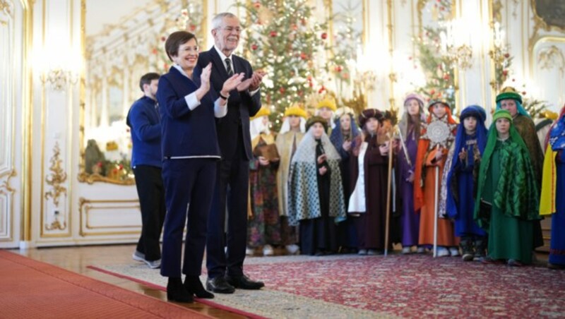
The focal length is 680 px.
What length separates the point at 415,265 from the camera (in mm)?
5363

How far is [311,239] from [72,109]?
4036 millimetres

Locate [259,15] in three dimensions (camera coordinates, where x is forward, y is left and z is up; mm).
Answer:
(9125, 307, 1933)

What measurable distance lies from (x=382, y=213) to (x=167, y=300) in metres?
3.44

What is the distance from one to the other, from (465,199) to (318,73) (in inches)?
161

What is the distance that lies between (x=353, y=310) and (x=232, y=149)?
4.18 feet

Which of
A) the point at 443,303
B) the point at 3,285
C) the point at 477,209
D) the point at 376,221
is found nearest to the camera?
the point at 443,303

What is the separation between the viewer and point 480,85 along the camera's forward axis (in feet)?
27.8

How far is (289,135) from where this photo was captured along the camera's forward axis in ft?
23.9

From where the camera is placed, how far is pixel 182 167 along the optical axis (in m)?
3.50

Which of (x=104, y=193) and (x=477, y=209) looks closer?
(x=477, y=209)

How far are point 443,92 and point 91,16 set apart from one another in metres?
4.83

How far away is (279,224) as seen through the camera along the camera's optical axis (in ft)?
23.0

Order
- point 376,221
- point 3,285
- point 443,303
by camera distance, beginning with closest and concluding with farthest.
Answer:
point 443,303 < point 3,285 < point 376,221

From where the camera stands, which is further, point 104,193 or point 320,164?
point 104,193

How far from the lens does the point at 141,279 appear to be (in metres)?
4.54

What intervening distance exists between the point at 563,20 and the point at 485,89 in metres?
1.21

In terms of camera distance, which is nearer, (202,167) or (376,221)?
(202,167)

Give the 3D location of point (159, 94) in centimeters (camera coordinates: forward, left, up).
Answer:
(362, 65, 35)

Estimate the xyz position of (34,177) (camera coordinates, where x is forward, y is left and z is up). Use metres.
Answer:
(8.63, 3.14, -0.23)

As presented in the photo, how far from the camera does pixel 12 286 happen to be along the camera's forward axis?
431 cm

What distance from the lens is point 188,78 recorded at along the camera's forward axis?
3674 millimetres

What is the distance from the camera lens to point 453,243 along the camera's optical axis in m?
6.23
